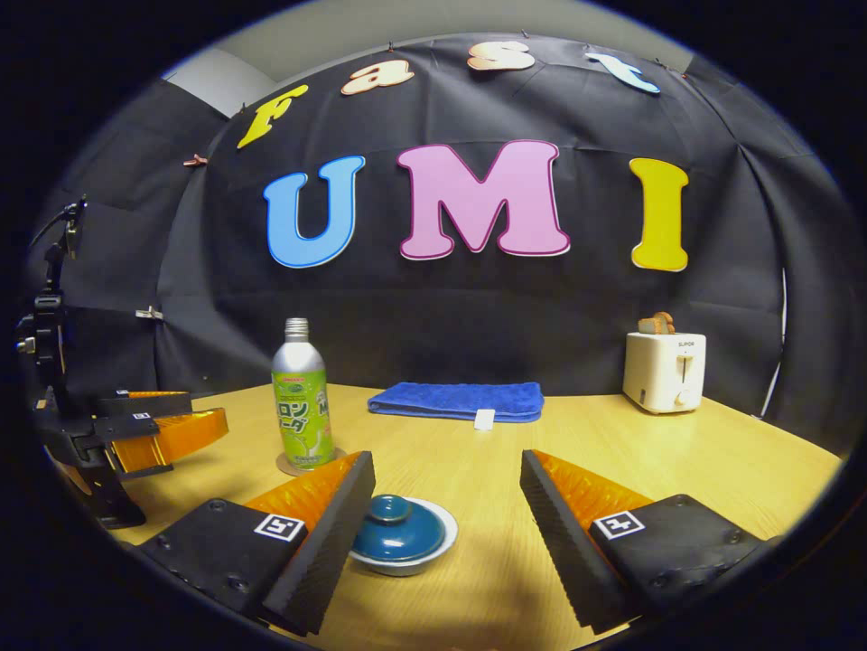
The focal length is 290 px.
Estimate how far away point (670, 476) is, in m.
0.219
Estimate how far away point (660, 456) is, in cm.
27.4
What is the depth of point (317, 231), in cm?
69.3
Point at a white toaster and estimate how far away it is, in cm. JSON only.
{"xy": [663, 355], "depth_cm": 40.2}
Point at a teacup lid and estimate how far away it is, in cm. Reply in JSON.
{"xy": [402, 527], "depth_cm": 12.9}
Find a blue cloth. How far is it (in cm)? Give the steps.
Location: (433, 400)
Edge pixels: (368, 403), (543, 401)
Size in pixels = √((543 − 368)² + (403 − 401)²) = 175 px
Physical size ≈ 36.0 cm
Depth = focal length × physical size / size in pixels = 290 × 36.0 / 175 = 59.7 cm
